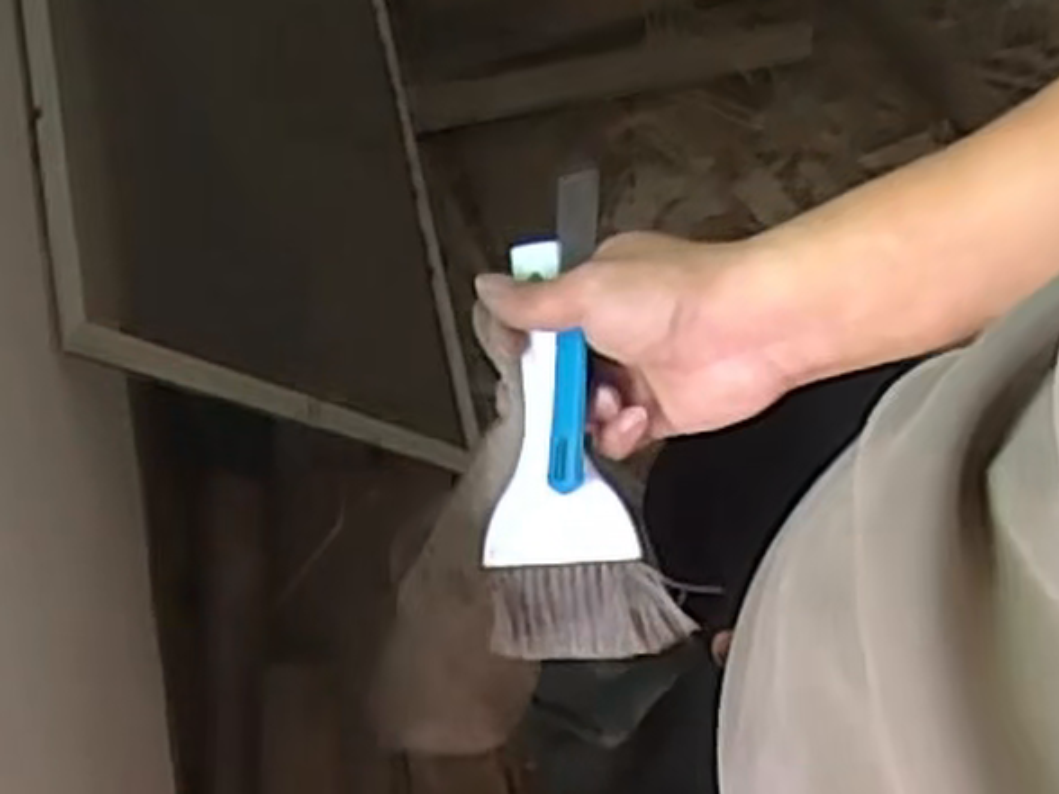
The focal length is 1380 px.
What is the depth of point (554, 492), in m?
0.587
